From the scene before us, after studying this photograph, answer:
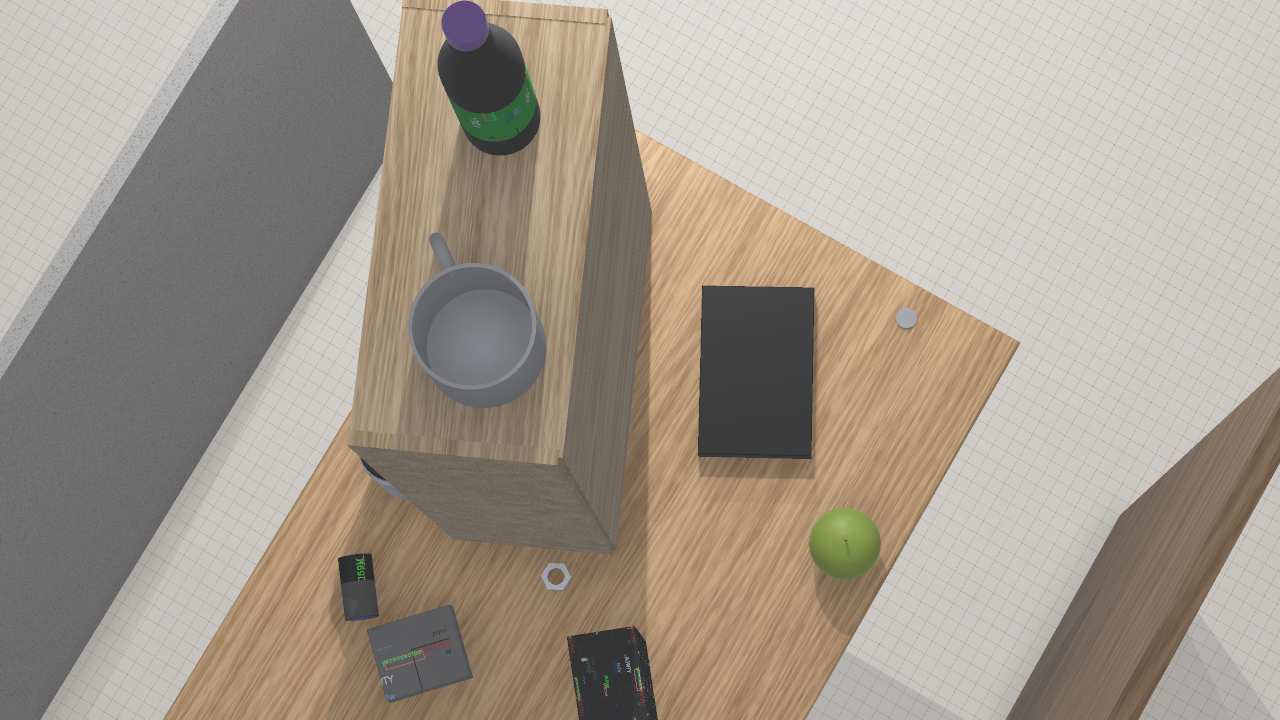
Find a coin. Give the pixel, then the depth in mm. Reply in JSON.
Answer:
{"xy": [906, 317], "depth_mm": 2517}

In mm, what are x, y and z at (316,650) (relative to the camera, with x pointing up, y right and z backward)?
(-283, -315, -2491)

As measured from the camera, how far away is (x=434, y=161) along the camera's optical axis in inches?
75.79

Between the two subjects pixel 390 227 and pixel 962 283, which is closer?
pixel 390 227

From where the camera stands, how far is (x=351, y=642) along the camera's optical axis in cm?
249.1

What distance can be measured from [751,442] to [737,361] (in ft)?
0.266

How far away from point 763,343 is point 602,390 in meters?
0.369

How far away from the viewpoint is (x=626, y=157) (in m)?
2.190

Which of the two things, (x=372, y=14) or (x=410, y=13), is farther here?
(x=372, y=14)

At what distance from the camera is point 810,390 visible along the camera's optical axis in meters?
2.489

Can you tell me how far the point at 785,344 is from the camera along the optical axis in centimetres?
249.9

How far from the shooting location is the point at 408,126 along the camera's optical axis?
193.1 cm

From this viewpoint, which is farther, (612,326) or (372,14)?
(372,14)

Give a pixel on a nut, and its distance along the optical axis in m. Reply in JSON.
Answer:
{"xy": [555, 567], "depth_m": 2.479}

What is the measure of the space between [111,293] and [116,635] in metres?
0.709

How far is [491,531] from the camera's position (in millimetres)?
2391

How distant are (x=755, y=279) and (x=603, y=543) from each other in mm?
325

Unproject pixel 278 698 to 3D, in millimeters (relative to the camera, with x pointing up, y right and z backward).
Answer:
(-329, -351, -2485)

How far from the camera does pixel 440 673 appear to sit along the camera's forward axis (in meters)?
2.451
